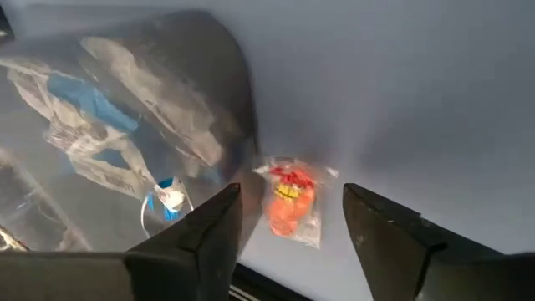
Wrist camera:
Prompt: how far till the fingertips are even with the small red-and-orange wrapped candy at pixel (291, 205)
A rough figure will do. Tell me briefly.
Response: Approx. 12 millimetres.

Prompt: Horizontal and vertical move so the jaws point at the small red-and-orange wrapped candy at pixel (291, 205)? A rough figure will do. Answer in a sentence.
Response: Correction is 0 millimetres left and 9 millimetres down.

